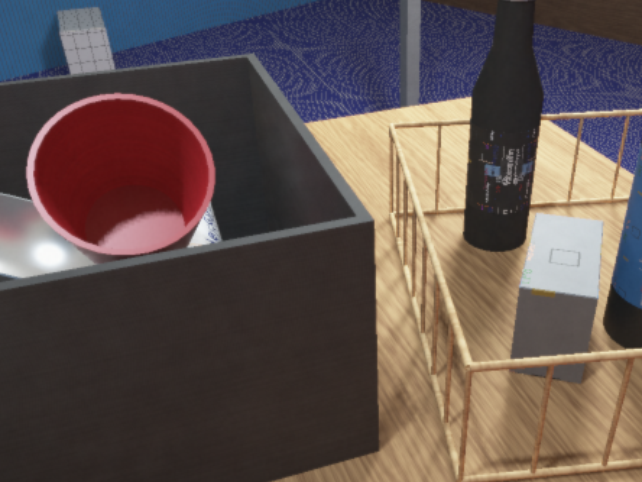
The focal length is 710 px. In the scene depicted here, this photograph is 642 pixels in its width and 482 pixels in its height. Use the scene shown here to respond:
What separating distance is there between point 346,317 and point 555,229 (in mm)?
221

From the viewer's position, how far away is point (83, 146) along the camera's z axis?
15.94 inches

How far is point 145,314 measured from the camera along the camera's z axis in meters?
0.35

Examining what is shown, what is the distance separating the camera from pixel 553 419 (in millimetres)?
460

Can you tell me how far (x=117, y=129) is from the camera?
1.336 ft

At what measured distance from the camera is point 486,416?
46.7cm

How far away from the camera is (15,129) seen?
58.4cm

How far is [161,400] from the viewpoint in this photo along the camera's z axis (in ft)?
1.24

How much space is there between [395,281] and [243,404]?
0.819 ft

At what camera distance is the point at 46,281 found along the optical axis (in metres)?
0.33

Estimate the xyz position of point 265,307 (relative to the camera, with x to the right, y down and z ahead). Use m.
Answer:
(-0.028, 0.035, 0.368)

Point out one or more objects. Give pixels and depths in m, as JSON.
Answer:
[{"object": "box", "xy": [558, 293], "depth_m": 0.457}, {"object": "cup", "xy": [120, 177], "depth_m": 0.442}, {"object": "bottle", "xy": [505, 123], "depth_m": 0.584}]

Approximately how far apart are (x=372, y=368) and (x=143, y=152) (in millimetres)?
181

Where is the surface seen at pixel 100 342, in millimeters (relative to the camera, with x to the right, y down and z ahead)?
(-106, 50, 352)
